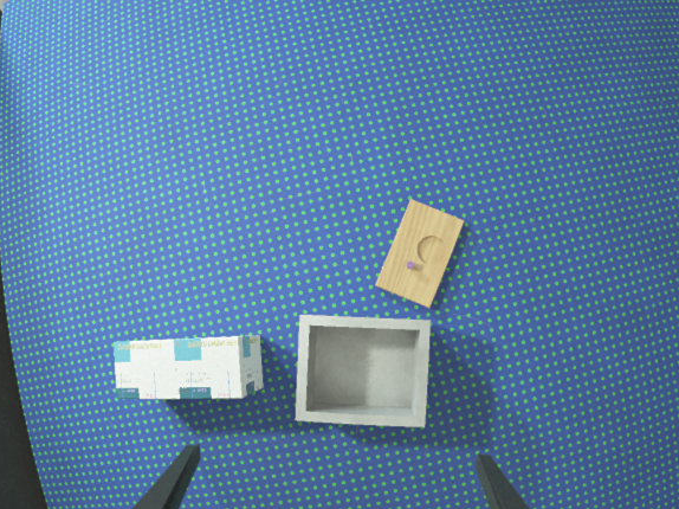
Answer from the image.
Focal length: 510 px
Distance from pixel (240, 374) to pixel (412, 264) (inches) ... 7 in
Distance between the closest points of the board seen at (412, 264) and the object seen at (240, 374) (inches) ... 5 in
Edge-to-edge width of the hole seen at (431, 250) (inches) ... 1 in
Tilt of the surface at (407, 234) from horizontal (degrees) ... 0 degrees
